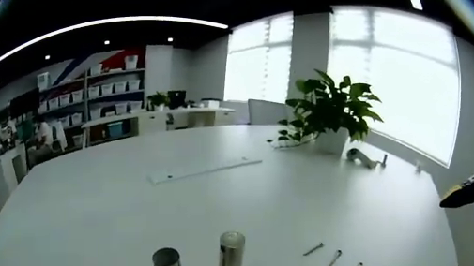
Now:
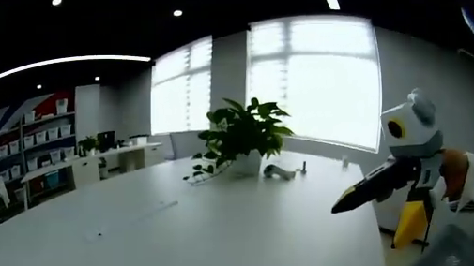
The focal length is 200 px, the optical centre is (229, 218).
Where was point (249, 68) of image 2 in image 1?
[331, 51]
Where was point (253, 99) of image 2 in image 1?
[346, 77]
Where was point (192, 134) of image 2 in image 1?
[270, 104]
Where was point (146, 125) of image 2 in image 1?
[220, 90]
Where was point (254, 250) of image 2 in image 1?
[350, 229]
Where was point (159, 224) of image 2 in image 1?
[241, 178]
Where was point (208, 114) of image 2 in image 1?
[297, 83]
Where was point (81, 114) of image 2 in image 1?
[151, 72]
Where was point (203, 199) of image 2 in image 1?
[285, 165]
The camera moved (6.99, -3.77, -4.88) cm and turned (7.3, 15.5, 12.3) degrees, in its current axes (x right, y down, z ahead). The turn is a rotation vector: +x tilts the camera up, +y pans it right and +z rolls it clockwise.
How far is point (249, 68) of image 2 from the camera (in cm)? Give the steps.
In image 1: (331, 51)
Lens distortion: too large to triangulate
Estimated depth ≈ 217.3 cm
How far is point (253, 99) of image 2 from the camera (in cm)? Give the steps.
In image 1: (346, 77)
Lens distortion: too large to triangulate
Estimated depth ≈ 76.5 cm
